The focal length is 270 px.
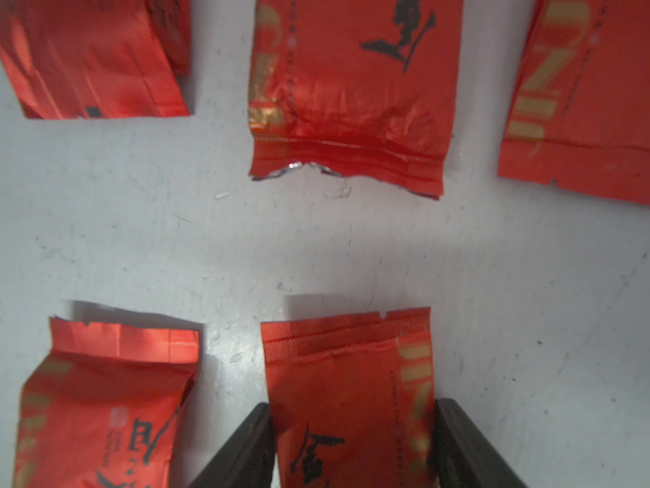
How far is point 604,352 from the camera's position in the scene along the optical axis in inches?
3.37

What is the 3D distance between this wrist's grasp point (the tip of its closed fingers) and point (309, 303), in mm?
35

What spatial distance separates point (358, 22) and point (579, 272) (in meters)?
0.094

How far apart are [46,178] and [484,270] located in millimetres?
156

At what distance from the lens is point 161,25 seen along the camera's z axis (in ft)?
0.256

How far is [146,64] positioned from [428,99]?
0.079 m

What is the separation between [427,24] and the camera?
2.58 inches

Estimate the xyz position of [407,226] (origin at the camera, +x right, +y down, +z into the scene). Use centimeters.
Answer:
(2.7, -0.5, 8.9)

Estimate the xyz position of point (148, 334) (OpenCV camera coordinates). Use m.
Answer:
(-0.062, 0.029, 0.096)

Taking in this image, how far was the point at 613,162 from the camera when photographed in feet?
0.249

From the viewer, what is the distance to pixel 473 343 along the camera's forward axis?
0.294ft

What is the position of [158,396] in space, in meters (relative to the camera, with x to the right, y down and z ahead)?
(-0.054, 0.046, 0.089)

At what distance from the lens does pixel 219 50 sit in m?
0.090

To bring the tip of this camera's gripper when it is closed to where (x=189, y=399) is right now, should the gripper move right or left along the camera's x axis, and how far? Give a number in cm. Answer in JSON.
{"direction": "left", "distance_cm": 5.3}

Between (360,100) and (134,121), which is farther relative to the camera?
(134,121)

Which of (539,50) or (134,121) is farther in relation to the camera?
(134,121)

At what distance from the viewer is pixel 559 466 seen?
8.9 cm

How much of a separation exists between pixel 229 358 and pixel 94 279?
58 mm

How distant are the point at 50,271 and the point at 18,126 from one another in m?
0.049

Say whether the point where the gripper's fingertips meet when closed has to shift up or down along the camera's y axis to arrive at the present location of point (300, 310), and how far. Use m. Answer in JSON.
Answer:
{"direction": "up", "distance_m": 0.031}

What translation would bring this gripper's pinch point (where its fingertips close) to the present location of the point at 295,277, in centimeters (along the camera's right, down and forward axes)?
(-1.2, -4.2, 0.0)

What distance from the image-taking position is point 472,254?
87 mm

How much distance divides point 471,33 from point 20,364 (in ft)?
0.638

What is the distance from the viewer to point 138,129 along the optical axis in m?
0.095
